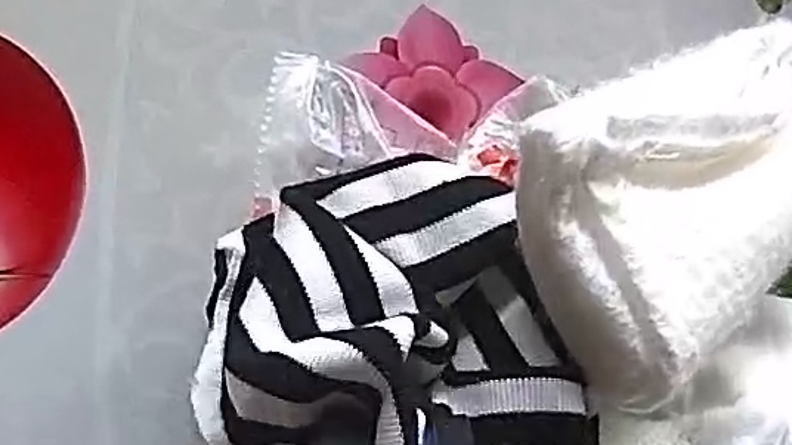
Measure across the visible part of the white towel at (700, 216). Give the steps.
Physical span ≈ 4.4 cm
Opposite edges: (642, 69), (743, 322)
Span in the image = √((743 − 642)² + (322 − 69)²) = 272 px
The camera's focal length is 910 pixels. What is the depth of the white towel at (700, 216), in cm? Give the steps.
Depth = focal length × physical span ÷ span in the image = 910 × 4.4 ÷ 272 = 14.7 cm
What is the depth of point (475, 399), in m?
0.13
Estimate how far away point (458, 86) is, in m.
0.19
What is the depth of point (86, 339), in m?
0.16
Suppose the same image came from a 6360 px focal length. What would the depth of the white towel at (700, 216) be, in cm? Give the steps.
Depth = focal length × physical span ÷ span in the image = 6360 × 4.4 ÷ 272 = 102.9 cm
